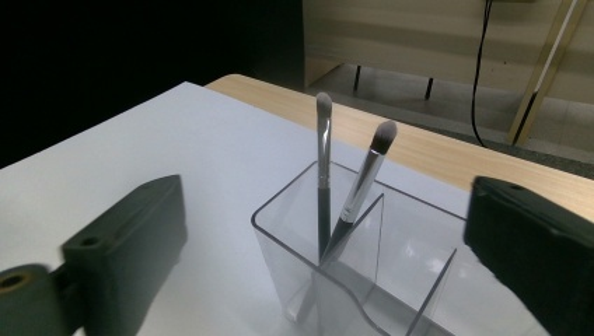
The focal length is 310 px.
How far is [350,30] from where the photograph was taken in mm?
1458

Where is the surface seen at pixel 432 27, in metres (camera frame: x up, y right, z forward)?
(0.564, 0.548, 1.221)

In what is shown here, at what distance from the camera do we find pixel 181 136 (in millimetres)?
412

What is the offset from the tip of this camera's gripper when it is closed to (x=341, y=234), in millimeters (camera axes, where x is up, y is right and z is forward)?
(-27, 13, 37)

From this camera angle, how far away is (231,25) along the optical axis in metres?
0.977

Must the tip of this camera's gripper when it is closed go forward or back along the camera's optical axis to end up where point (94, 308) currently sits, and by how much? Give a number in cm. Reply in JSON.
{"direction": "back", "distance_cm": 5.4}

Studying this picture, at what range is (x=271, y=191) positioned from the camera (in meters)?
0.311

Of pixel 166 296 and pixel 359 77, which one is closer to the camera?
pixel 166 296

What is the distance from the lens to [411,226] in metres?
0.158

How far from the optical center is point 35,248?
0.289m

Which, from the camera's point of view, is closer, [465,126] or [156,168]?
[156,168]

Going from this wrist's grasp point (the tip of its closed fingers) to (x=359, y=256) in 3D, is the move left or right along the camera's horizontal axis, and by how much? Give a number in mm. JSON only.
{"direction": "right", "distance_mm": 26}

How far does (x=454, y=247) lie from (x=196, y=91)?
0.472 meters

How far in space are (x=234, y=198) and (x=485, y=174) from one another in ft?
0.865

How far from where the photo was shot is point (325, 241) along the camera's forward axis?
0.183m

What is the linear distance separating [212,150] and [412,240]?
28.0cm

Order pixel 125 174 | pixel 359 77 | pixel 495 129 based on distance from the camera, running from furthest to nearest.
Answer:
pixel 359 77 > pixel 495 129 > pixel 125 174

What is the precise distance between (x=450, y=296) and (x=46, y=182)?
44.1cm

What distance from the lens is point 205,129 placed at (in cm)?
41.7

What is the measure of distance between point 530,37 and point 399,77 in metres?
0.899

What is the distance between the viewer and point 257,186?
317 millimetres

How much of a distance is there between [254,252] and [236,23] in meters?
0.918

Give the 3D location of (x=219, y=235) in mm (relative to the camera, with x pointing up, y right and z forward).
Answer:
(-63, -70, 274)

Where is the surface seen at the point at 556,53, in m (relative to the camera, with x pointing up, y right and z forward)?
(0.386, 0.889, 1.032)

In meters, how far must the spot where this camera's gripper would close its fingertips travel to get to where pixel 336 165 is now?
0.066

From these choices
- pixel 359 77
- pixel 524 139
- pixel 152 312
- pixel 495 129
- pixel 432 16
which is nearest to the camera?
pixel 152 312
